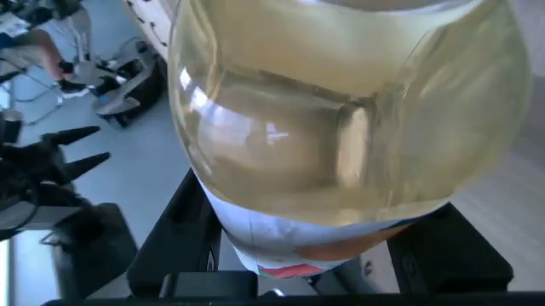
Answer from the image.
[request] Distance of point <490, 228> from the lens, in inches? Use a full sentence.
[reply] Point <490, 228> is at a depth of 16.9 in.
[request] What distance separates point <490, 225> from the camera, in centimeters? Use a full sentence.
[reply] The z-distance from the camera to point <490, 225> is 43.3 cm.
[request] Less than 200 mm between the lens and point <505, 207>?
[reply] No
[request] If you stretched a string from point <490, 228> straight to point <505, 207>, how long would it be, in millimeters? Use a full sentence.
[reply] Taking depth into account, point <490, 228> and point <505, 207> are 45 mm apart.
